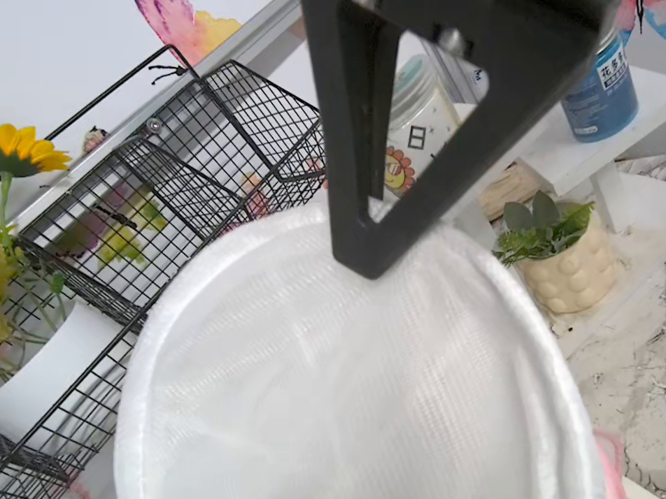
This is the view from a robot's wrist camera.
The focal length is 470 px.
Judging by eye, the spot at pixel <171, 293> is 159mm from the camera.
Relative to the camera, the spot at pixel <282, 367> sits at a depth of 154mm.
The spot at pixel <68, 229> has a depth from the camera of 484mm.
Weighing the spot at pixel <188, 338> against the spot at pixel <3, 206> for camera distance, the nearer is the spot at pixel <188, 338>.
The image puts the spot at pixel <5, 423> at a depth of 338mm.
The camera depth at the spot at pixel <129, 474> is 150mm.
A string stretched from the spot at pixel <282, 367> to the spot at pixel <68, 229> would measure 397mm.
